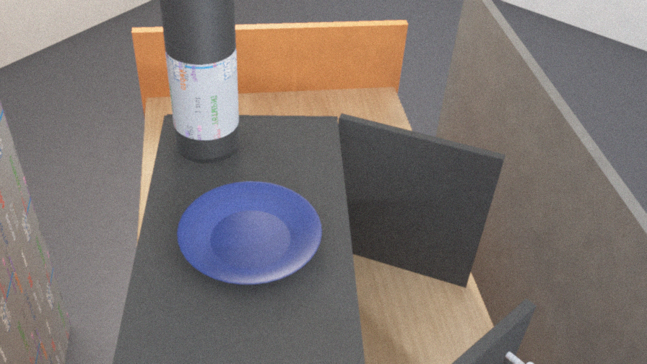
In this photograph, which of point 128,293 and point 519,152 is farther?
point 519,152

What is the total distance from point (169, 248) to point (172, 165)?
0.501ft

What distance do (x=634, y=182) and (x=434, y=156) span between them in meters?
1.953

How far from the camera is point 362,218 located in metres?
1.129

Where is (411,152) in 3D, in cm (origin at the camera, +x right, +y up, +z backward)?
(13.0, 4.5, -100.9)

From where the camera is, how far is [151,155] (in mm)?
1367

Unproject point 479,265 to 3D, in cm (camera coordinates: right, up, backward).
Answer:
(34.6, -18.5, -150.9)

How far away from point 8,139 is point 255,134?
0.823m

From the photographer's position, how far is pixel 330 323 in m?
0.733

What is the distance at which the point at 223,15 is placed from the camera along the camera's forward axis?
0.792m

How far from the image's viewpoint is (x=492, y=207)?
55.60 inches

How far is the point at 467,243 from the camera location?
108.4 cm

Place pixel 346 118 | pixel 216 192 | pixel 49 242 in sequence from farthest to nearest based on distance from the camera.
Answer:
pixel 49 242 → pixel 346 118 → pixel 216 192

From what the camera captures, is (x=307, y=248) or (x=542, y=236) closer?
(x=307, y=248)

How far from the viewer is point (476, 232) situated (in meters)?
1.062

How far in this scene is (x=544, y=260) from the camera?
1.201m

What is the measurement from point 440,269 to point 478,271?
1.335 ft
